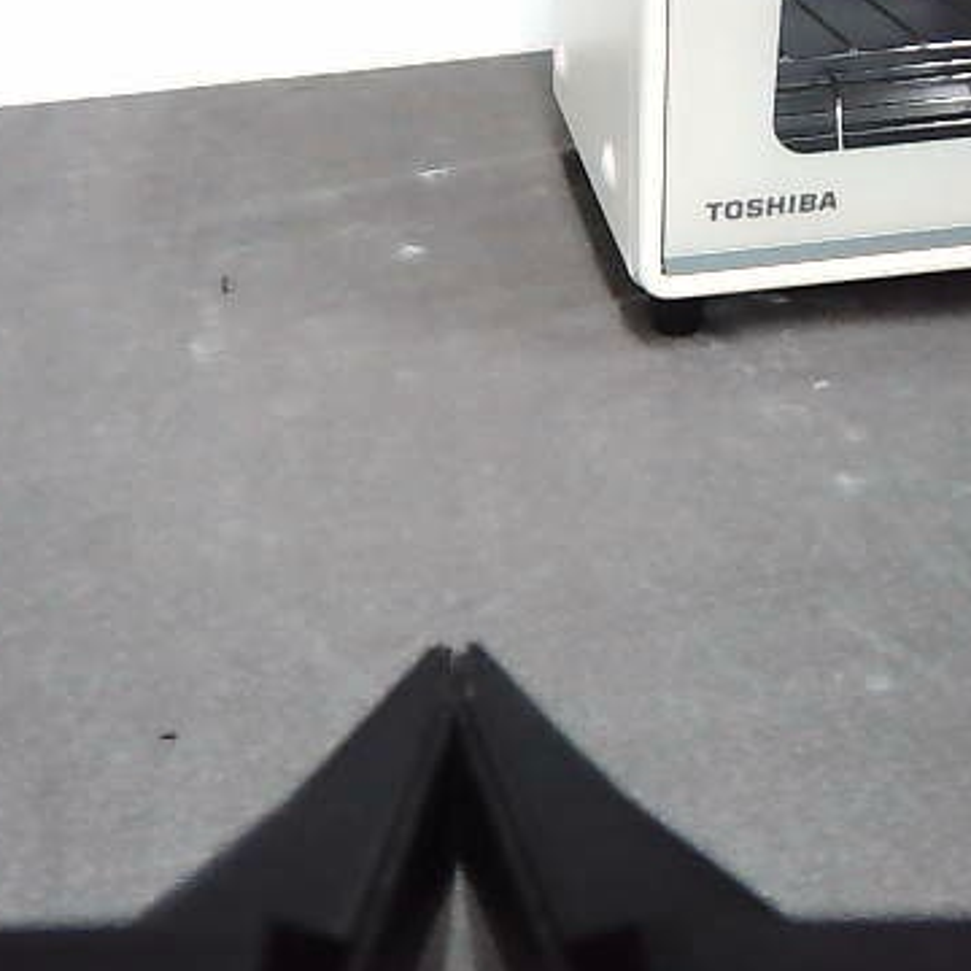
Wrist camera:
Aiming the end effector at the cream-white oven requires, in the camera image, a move up.
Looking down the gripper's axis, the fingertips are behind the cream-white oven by 10 inches.
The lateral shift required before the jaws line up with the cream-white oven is 3 inches to the right.
